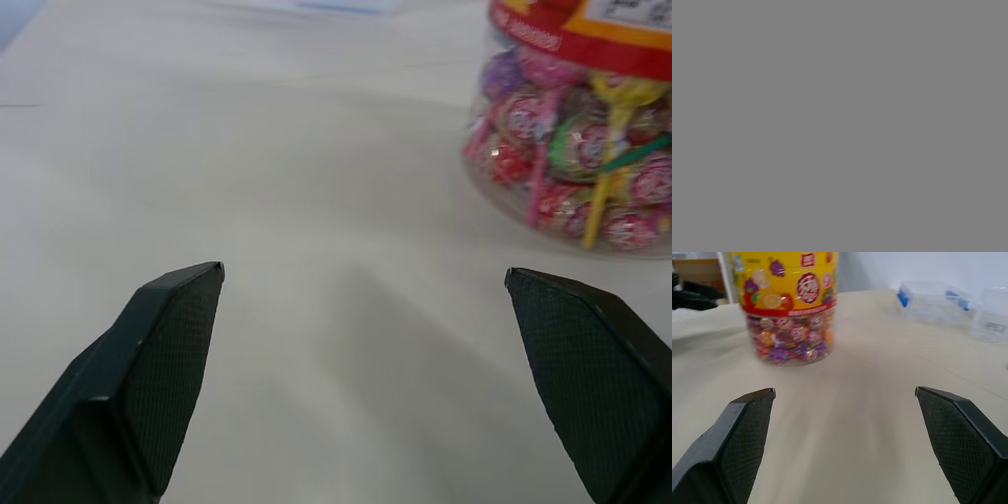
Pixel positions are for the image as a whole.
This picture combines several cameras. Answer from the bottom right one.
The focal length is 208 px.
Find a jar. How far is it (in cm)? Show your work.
Pixel: (789, 310)
Edges: (742, 308), (833, 308)
Size in the image = 833 - 742 = 91 px
Actual size ≈ 12.4 cm
Distance = focal length · actual size / size in the image = 208 · 12.4 / 91 = 28.3 cm
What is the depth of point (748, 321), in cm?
28.3
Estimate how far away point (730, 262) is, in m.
0.25
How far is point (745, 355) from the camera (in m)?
0.32
